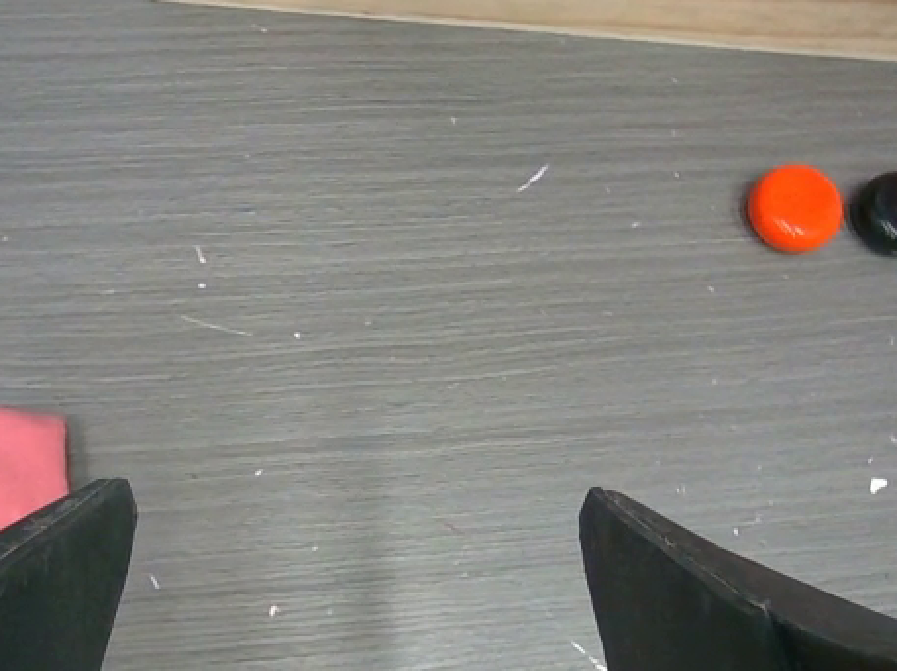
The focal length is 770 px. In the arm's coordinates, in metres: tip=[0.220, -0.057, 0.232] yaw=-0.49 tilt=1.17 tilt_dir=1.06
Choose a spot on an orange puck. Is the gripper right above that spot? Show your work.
Orange puck: at (793, 201)
Spot straight below the gripper: (324, 582)
Error right in the picture ≈ 0.245 m
Error up in the picture ≈ 0.201 m
Picture right, in the arm's axes = (cos(yaw), sin(yaw)) = (cos(-0.49), sin(-0.49)) = (0.882, -0.471)
Picture up, in the arm's axes = (-sin(yaw), cos(yaw)) = (0.471, 0.882)
Move = error right × picture right + error up × picture up = 0.245 × (0.882, -0.471) + 0.201 × (0.471, 0.882) = (0.311, 0.062) m
Target = tip + move = (0.220, -0.057) + (0.311, 0.062) = (0.531, 0.005) m
Length of the move = √(0.311² + 0.062²) = 0.317 m
Lined up (within 0.02 m)? 0.317 ≥ 0.02, so no
